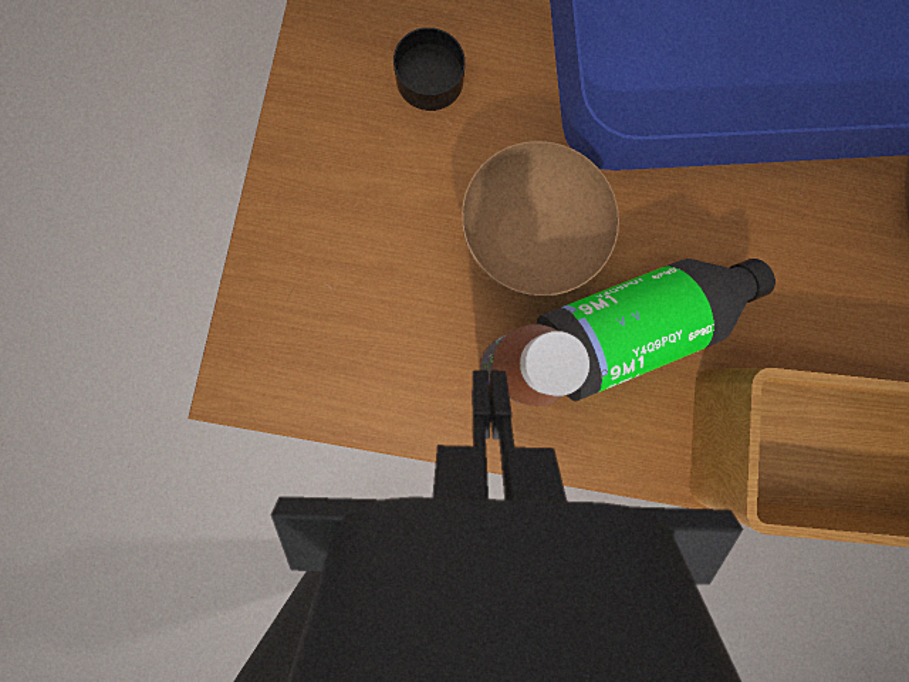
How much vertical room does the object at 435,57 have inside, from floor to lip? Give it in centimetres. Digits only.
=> 1.4
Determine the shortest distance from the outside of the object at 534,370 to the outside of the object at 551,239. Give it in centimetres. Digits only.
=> 2.7
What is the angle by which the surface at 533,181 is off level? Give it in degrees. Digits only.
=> 43
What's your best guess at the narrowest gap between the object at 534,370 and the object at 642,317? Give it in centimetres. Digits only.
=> 0.6
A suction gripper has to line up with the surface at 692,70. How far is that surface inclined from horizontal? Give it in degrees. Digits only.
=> 0
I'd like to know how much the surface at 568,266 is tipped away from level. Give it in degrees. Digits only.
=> 42
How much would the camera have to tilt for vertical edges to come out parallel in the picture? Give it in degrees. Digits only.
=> 85
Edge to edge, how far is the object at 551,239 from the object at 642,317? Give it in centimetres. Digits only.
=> 0.9
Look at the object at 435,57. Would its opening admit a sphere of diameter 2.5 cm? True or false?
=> True
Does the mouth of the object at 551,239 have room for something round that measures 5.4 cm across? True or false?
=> True
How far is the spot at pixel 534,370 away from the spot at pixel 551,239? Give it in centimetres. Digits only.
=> 17.4
